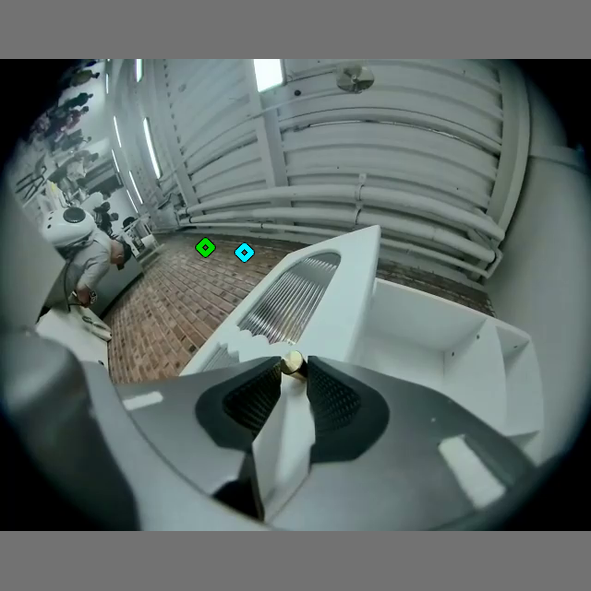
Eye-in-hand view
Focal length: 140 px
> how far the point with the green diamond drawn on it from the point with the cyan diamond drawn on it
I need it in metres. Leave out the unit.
0.67
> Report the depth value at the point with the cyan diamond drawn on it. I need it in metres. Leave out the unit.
1.21
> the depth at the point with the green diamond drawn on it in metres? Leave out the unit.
1.47
